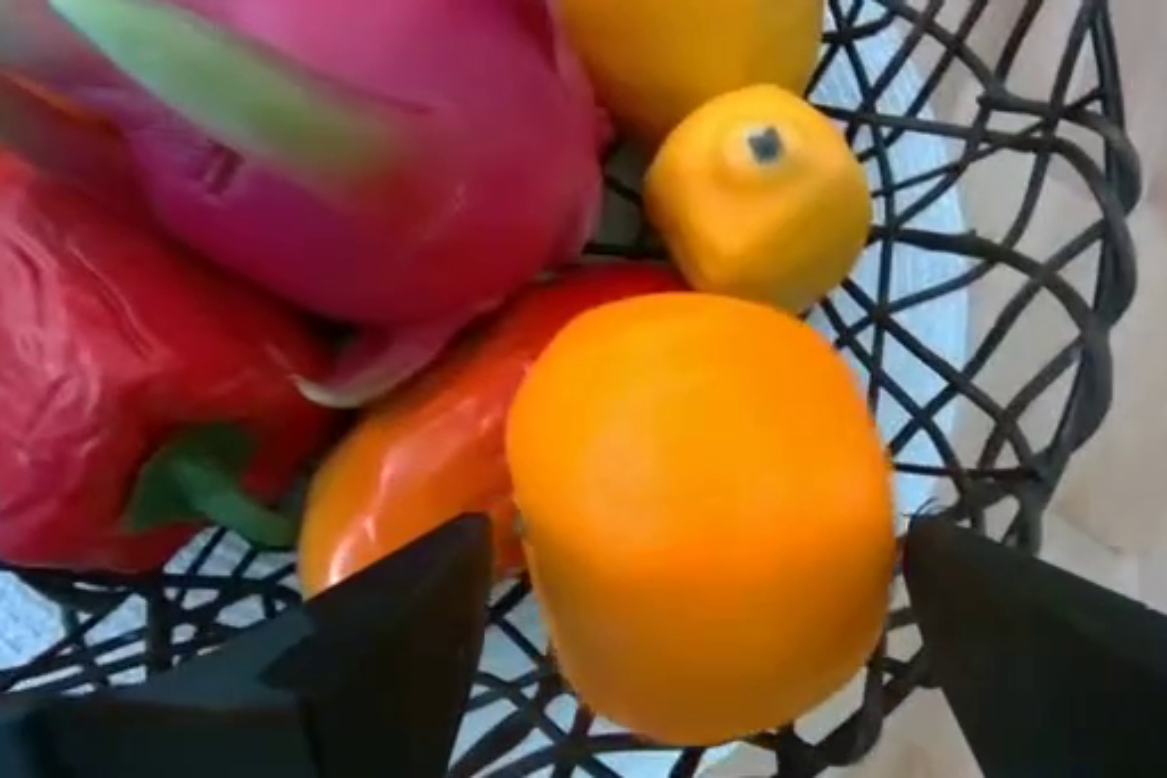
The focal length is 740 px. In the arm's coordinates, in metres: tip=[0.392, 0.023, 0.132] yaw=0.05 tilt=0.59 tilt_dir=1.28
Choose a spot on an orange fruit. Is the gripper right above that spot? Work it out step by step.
Orange fruit: at (697, 512)
Where the gripper would land: (704, 544)
Offset right in the image ≈ -0.003 m
Offset up in the image ≈ 0.004 m
Image right, in the arm's axes = (cos(yaw), sin(yaw)) = (cos(0.05), sin(0.05)) = (0.999, 0.050)
Image up, in the arm's axes = (-sin(yaw), cos(yaw)) = (-0.050, 0.999)
Move = offset right * image right + offset up * image up = -0.003 * (0.999, 0.050) + 0.004 * (-0.050, 0.999) = (-0.003, 0.004) m
Target = tip + move = (0.392, 0.023) + (-0.003, 0.004) = (0.389, 0.027) m
Distance to move = sqrt((-0.003)^2 + 0.004^2) = 0.005 m
Lined up (within 0.02 m)? 0.005 < 0.02, so yes
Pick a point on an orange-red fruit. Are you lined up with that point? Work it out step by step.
Orange-red fruit: at (394, 512)
Where the gripper would land: (704, 544)
Offset right in the image ≈ -0.051 m
Offset up in the image ≈ 0.009 m
Image right, in the arm's axes = (cos(yaw), sin(yaw)) = (cos(0.05), sin(0.05)) = (0.999, 0.050)
Image up, in the arm's axes = (-sin(yaw), cos(yaw)) = (-0.050, 0.999)
Move = offset right * image right + offset up * image up = -0.051 * (0.999, 0.050) + 0.009 * (-0.050, 0.999) = (-0.051, 0.006) m
Target = tip + move = (0.392, 0.023) + (-0.051, 0.006) = (0.341, 0.029) m
Distance to move = sqrt((-0.051)^2 + 0.006^2) = 0.051 m
Lined up (within 0.02 m)? 0.051 >= 0.02, so no
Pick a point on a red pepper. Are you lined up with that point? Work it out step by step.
Red pepper: at (60, 390)
Where the gripper would land: (704, 544)
Offset right in the image ≈ -0.108 m
Offset up in the image ≈ 0.028 m
Image right, in the arm's axes = (cos(yaw), sin(yaw)) = (cos(0.05), sin(0.05)) = (0.999, 0.050)
Image up, in the arm's axes = (-sin(yaw), cos(yaw)) = (-0.050, 0.999)
Move = offset right * image right + offset up * image up = -0.108 * (0.999, 0.050) + 0.028 * (-0.050, 0.999) = (-0.109, 0.023) m
Target = tip + move = (0.392, 0.023) + (-0.109, 0.023) = (0.283, 0.046) m
Distance to move = sqrt((-0.109)^2 + 0.023^2) = 0.111 m
Lined up (within 0.02 m)? 0.111 >= 0.02, so no
